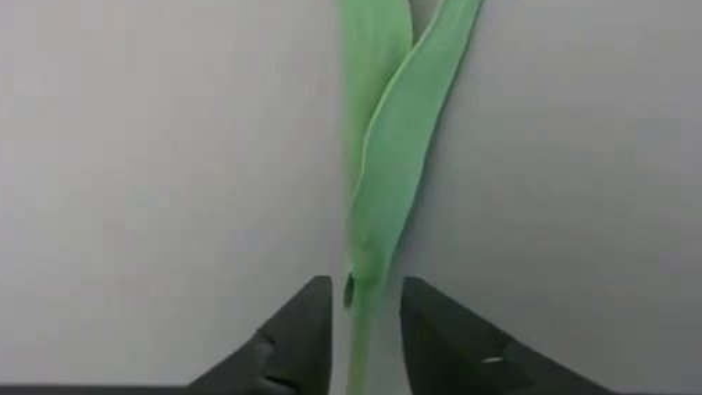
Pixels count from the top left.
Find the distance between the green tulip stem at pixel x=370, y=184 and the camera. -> 4.5 in
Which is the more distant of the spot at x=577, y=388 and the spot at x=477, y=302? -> the spot at x=477, y=302
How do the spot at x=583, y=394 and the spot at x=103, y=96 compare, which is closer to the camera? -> the spot at x=583, y=394
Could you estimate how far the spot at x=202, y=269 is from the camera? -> 5.6 in
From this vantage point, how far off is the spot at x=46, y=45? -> 5.9 in
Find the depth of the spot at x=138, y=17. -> 5.4 in
